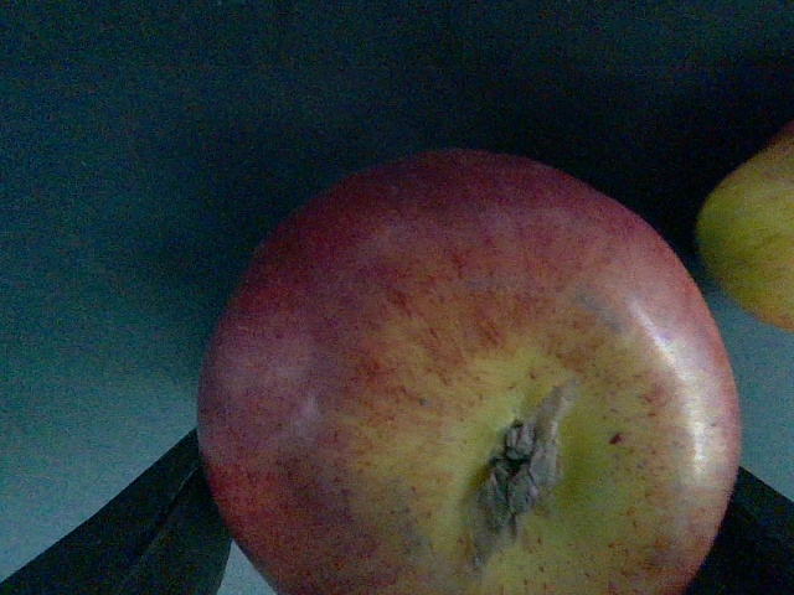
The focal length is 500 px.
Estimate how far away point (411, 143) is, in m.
0.120
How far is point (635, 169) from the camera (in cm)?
12.7
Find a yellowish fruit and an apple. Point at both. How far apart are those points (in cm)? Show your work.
Yellowish fruit: pixel (757, 223), depth ≈ 10.1 cm
Apple: pixel (472, 386), depth ≈ 5.6 cm
Difference across the image ≈ 7.1 cm
Depth difference = 10.1 - 5.6 = 4.5 cm
Straight-line distance = sqrt(difference across the image^2 + depth difference^2) = sqrt(7.1^2 + 4.5^2) = 8.4 cm
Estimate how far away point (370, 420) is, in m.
0.055
